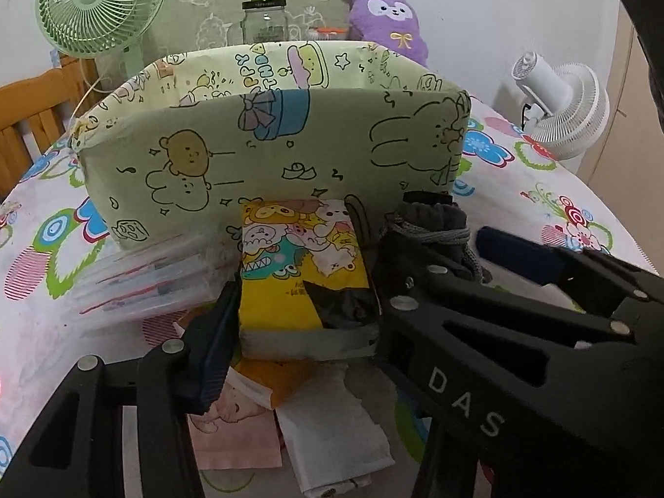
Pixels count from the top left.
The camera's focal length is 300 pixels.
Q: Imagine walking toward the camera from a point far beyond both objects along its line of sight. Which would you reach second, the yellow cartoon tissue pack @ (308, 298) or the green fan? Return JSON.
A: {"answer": "the yellow cartoon tissue pack"}
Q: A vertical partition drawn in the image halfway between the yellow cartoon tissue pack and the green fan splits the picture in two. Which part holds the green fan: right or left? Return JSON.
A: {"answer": "left"}
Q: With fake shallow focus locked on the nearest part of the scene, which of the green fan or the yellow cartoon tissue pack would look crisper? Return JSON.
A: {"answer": "the yellow cartoon tissue pack"}
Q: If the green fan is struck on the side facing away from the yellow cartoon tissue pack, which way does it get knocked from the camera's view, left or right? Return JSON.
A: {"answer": "right"}
